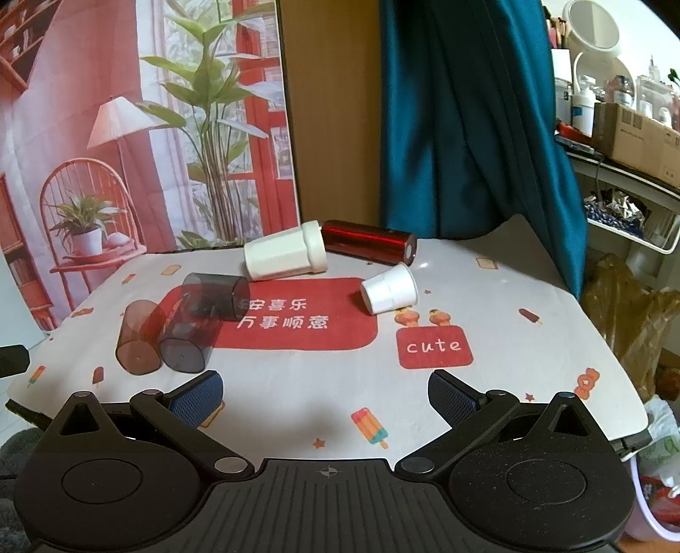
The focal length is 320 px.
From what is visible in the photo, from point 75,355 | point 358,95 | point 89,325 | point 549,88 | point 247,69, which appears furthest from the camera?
point 247,69

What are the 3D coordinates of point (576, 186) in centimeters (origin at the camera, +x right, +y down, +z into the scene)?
(38.0, -17.0, 35.4)

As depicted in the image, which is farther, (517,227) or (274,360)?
(517,227)

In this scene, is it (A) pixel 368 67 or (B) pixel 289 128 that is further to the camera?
(B) pixel 289 128

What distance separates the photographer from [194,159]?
734 mm

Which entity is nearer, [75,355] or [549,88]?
[549,88]

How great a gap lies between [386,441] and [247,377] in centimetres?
17.7

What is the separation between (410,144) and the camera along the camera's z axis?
20.41 inches

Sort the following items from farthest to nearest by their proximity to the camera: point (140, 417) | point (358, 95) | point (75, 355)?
point (358, 95)
point (75, 355)
point (140, 417)

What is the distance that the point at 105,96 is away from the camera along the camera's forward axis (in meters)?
0.569

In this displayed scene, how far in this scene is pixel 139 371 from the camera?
361 mm

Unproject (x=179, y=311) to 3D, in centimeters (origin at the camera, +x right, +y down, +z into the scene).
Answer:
(-19.8, 1.9, 38.7)

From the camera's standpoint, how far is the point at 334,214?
0.767 meters

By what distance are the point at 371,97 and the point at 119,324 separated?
63.3 centimetres

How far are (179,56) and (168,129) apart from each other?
0.205 m

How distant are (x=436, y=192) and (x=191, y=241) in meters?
0.684

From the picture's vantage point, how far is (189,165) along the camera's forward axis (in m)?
0.742

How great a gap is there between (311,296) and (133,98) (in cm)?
72.5

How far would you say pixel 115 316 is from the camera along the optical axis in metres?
0.488

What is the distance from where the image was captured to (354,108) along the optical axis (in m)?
0.572

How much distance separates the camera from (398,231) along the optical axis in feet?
1.749

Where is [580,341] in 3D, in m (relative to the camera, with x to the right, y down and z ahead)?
(0.352, 0.062, 0.338)

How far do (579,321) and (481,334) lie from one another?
183mm
